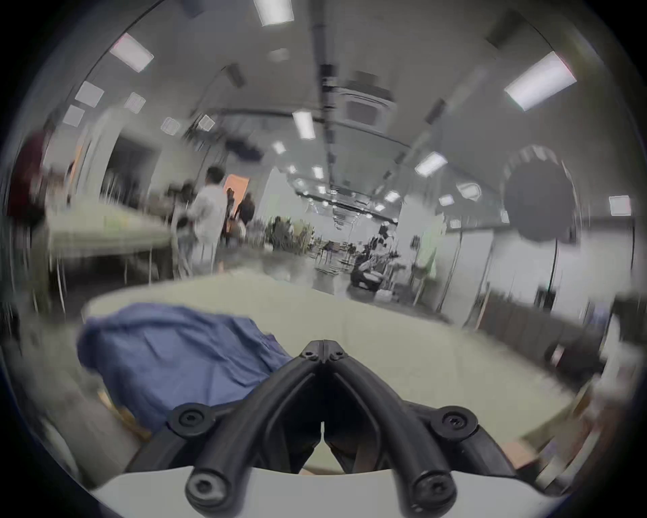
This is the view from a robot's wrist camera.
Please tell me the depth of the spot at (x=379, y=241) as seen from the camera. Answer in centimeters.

~427.7 cm.

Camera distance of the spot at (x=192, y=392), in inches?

~9.8 in.

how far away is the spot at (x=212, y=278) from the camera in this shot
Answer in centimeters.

~94.0 cm.

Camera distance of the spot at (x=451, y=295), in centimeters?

~323.9 cm.

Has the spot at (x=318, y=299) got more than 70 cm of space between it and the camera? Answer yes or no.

Yes.

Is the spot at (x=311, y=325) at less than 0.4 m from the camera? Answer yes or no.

No.

